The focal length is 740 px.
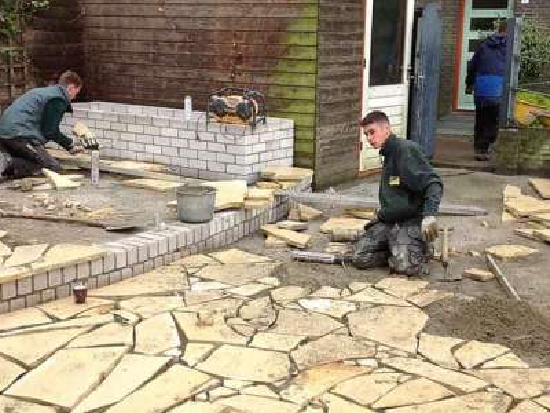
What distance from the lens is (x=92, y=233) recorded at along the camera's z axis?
6.13m

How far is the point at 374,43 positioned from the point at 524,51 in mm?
5994

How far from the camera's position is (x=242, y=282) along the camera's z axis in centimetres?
569

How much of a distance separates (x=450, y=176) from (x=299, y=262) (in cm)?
423

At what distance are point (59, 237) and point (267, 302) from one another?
185cm

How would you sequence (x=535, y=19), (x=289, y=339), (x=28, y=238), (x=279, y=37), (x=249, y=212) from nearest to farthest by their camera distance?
(x=289, y=339)
(x=28, y=238)
(x=249, y=212)
(x=279, y=37)
(x=535, y=19)

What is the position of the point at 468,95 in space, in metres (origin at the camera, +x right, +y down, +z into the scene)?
(4.01, -2.30, 15.36)

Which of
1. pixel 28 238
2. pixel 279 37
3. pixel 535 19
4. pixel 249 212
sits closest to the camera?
pixel 28 238

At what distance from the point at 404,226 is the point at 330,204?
1.99 meters

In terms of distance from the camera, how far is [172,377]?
4102mm

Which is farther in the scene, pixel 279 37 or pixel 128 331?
pixel 279 37

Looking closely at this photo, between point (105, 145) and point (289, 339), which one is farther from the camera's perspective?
point (105, 145)

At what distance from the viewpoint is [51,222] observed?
21.1 feet

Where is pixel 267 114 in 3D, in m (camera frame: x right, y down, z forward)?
(-0.09, -1.07, 8.71)

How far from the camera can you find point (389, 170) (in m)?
5.89

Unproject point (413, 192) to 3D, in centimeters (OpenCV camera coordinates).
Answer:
(110, -11, 587)

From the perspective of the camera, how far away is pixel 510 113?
985 centimetres

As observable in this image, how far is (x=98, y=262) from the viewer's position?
5495 mm

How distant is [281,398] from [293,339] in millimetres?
778

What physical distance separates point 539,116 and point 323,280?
6.34 metres

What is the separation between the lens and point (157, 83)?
9518mm

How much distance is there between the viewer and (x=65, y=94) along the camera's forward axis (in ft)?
26.1

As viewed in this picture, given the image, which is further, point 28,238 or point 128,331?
point 28,238
